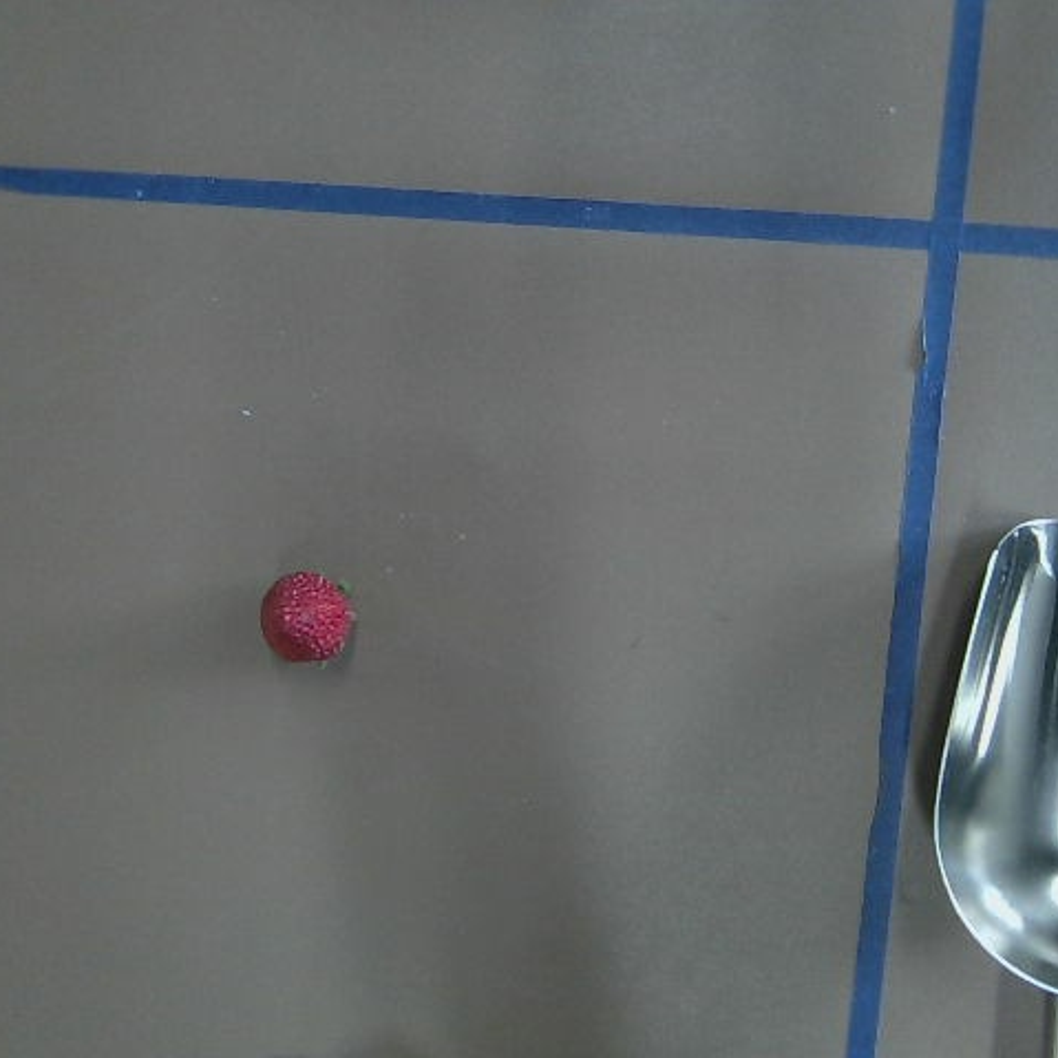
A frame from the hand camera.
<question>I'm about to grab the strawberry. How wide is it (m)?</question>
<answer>0.030 m</answer>
